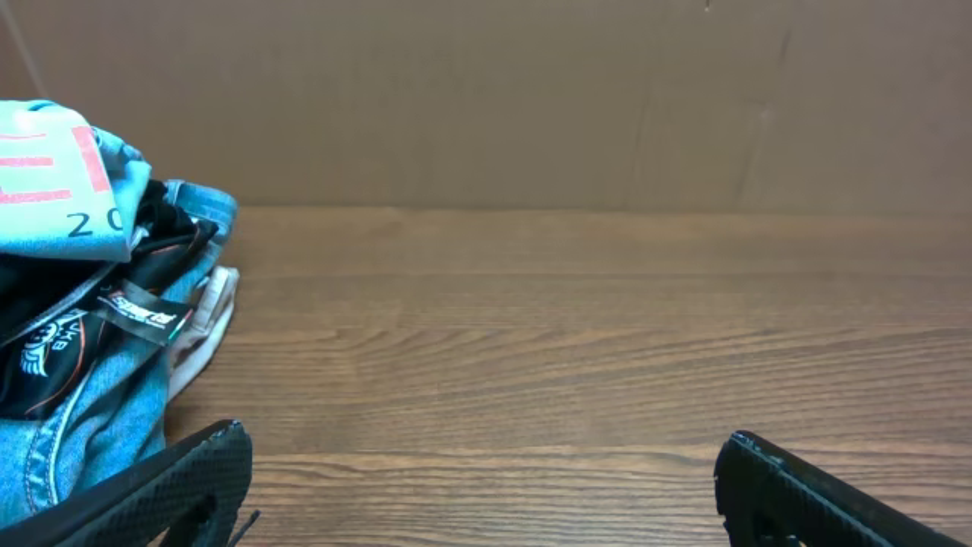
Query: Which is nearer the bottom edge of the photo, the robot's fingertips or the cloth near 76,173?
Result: the robot's fingertips
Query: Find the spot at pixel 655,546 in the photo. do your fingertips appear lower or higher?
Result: higher
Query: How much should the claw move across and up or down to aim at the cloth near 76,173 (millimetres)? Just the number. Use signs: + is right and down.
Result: -212, -8
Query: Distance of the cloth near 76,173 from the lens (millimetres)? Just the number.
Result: 252
